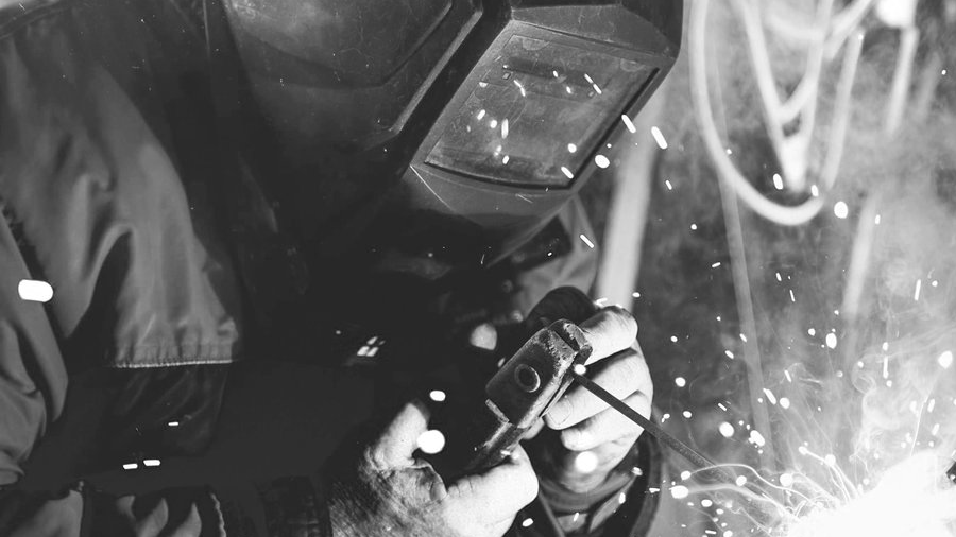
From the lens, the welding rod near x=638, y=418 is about 76.4 centimeters away.
